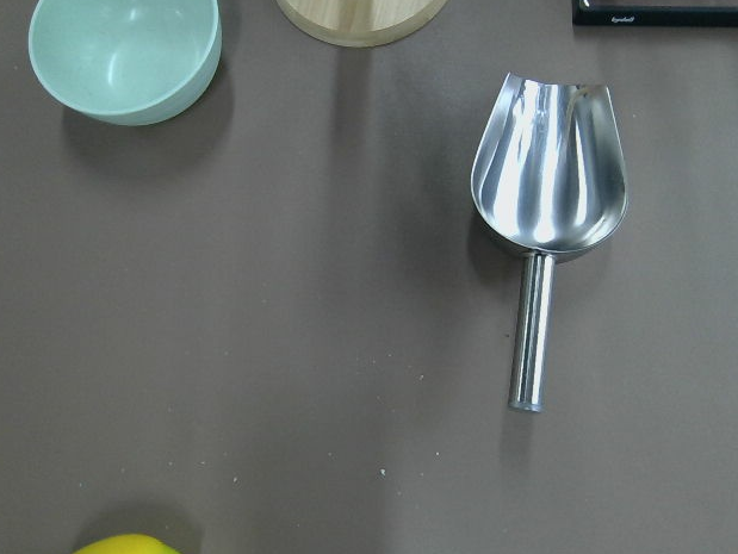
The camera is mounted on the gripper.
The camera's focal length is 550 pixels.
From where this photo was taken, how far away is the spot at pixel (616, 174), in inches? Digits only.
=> 14.0
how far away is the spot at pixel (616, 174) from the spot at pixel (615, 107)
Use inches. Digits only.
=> 2.9
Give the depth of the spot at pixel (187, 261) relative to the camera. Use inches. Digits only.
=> 15.6
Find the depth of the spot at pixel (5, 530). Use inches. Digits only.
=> 14.5
